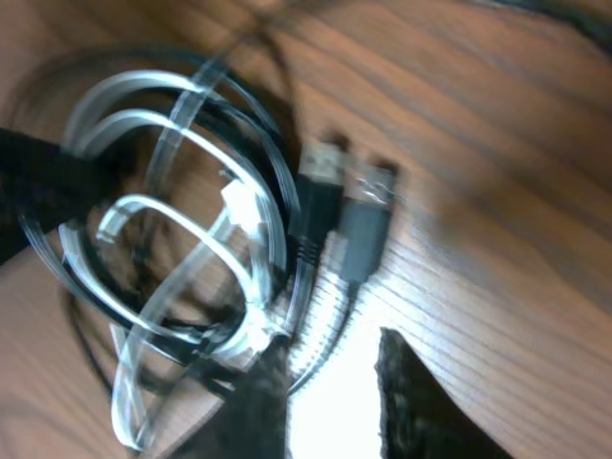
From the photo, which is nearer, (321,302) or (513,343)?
(513,343)

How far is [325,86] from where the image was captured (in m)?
0.146

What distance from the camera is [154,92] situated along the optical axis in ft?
0.573

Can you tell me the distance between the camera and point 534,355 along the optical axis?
0.422 ft

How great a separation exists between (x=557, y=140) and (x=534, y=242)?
31 mm

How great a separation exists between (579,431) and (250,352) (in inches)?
4.68

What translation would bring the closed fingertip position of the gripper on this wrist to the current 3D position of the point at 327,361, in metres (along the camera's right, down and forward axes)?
(0.004, 0.017, 0.065)

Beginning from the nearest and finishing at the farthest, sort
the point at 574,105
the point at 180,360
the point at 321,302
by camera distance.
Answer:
the point at 574,105 < the point at 321,302 < the point at 180,360

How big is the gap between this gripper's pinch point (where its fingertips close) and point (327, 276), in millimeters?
63

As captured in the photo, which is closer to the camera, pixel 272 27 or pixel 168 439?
pixel 272 27

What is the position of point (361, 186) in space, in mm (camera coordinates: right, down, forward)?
(20, -15, 146)

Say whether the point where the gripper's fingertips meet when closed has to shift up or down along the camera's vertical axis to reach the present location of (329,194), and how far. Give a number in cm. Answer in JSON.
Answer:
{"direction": "up", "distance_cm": 4.7}

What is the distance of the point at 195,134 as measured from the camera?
165 mm

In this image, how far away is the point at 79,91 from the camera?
0.196 metres

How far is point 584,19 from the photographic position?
0.368 ft

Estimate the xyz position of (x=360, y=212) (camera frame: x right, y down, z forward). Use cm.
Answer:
(1.9, -0.6, 14.3)

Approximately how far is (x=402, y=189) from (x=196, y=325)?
0.106 metres

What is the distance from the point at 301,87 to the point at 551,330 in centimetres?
11.7

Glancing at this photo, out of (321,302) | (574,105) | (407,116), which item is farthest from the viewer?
(321,302)

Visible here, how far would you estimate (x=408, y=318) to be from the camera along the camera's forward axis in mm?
145

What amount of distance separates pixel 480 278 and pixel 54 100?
0.679 ft

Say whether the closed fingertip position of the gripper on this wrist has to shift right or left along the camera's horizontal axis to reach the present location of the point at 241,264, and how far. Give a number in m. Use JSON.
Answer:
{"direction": "left", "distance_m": 0.030}

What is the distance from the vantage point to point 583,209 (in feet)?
0.388

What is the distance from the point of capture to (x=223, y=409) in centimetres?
6.4

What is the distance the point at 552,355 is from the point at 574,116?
0.074m

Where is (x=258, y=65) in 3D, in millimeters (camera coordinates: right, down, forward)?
(-18, -62, 156)
